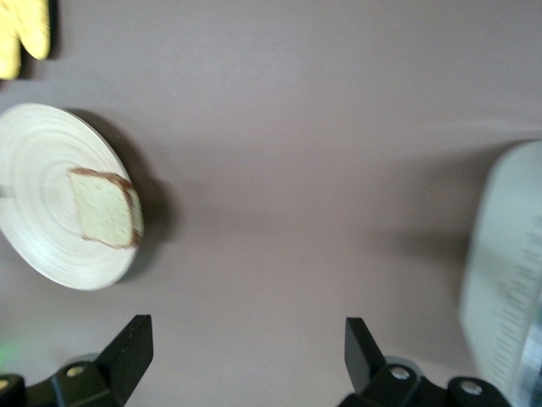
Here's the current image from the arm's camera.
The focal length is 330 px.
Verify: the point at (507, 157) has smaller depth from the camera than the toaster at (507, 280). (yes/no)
No.

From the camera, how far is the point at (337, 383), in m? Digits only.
0.494

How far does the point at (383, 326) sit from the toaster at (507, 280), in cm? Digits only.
20.4

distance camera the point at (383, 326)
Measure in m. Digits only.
0.443

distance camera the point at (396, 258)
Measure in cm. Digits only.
40.9

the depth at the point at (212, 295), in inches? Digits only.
20.3

